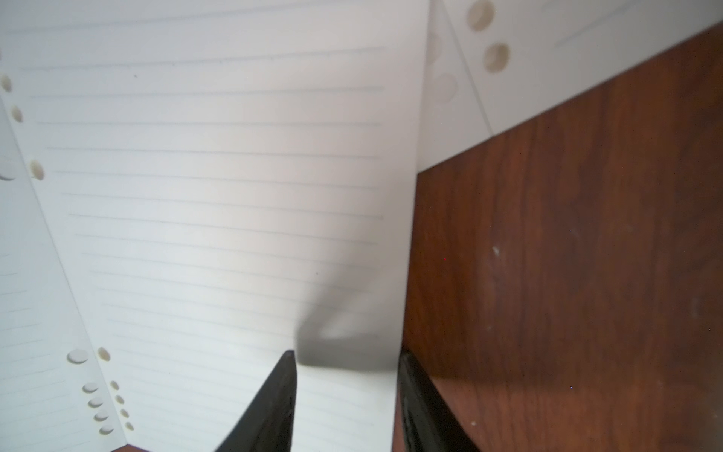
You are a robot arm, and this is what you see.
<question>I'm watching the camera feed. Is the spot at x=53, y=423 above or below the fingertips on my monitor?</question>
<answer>below</answer>
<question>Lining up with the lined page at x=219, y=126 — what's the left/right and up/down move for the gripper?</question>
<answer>left by 42 mm / up by 78 mm</answer>
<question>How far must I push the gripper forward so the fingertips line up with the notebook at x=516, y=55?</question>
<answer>7 mm</answer>
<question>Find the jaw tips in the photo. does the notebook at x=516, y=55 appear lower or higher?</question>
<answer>higher</answer>
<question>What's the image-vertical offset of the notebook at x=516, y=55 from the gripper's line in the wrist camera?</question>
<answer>up by 94 mm</answer>
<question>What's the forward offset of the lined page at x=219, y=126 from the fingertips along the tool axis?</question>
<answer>18 mm</answer>
